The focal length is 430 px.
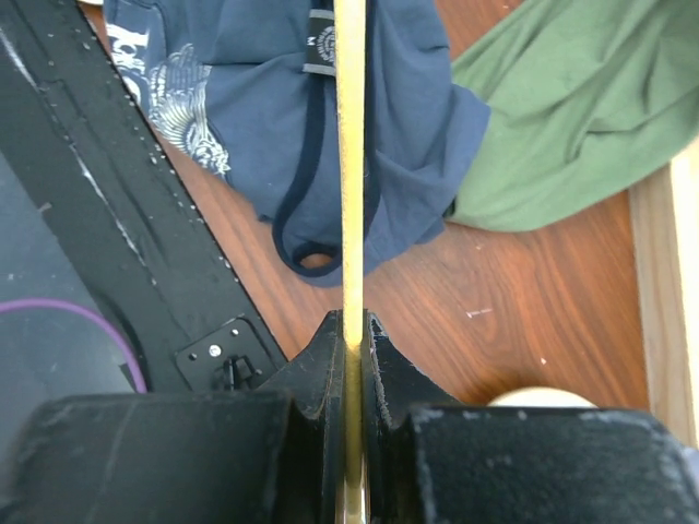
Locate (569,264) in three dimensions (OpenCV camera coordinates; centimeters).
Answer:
(20.6, -0.4, 41.6)

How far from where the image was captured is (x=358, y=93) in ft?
0.303

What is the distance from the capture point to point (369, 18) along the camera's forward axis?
0.298 m

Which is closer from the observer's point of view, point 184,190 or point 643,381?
point 184,190

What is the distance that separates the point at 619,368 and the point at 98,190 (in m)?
0.513

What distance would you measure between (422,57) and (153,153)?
0.235 metres

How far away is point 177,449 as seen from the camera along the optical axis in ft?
0.103

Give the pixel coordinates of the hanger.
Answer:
(350, 164)

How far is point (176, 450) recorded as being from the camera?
0.103ft

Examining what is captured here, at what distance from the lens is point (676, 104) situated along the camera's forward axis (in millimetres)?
349

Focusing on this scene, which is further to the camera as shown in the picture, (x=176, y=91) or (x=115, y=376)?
(x=115, y=376)

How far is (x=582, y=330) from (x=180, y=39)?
1.441 ft

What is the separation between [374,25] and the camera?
297 millimetres

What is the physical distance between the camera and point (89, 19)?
35.5 centimetres

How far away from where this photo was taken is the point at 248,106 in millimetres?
313

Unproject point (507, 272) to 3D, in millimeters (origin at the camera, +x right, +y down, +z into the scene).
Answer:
(142, 3, 409)

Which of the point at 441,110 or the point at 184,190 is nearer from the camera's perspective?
the point at 441,110

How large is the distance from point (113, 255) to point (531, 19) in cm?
41.5
